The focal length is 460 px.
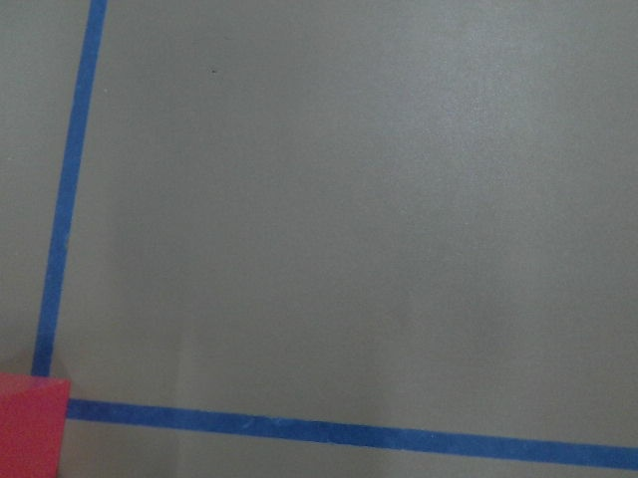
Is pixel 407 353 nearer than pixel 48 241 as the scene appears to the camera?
Yes

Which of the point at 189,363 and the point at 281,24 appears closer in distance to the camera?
the point at 189,363

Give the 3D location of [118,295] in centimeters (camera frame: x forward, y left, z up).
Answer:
(24.0, 10.5, -3.0)

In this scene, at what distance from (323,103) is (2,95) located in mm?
185

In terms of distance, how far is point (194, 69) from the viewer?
259 millimetres

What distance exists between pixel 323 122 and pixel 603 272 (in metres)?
0.162

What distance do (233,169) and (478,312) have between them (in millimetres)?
147

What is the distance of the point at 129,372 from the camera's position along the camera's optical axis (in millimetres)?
233

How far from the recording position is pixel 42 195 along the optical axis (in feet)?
0.825

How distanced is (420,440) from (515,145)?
0.157 meters

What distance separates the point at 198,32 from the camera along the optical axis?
0.263m

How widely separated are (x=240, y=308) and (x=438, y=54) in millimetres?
174

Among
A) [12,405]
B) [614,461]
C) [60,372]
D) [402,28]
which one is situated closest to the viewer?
[12,405]

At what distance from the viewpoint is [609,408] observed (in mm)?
217

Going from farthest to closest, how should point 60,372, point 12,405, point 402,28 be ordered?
point 402,28, point 60,372, point 12,405

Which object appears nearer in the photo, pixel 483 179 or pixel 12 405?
pixel 12 405

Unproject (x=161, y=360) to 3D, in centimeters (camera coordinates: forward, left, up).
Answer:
(23.3, 8.0, -6.3)

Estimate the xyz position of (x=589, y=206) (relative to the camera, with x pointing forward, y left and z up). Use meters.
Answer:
(0.234, -0.138, 0.016)

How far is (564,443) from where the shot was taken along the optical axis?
216 millimetres

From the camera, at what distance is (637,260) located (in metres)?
0.228

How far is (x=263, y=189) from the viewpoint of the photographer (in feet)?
0.803

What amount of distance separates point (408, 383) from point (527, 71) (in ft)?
0.581

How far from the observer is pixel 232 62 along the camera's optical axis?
0.258 meters
